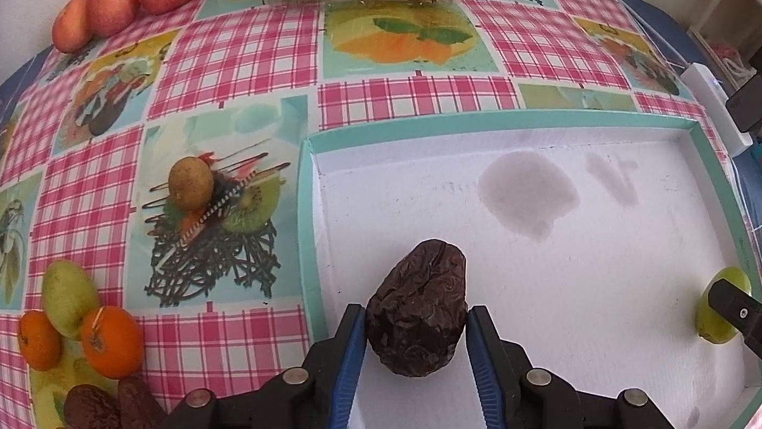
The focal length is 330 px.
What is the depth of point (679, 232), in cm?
17.5
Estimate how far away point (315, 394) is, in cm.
7.2
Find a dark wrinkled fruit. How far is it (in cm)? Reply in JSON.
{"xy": [417, 312], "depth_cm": 10.7}
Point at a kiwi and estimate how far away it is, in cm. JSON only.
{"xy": [258, 202], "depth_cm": 15.3}
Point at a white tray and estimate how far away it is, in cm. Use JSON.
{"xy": [598, 290], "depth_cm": 15.3}
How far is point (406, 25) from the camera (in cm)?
20.8
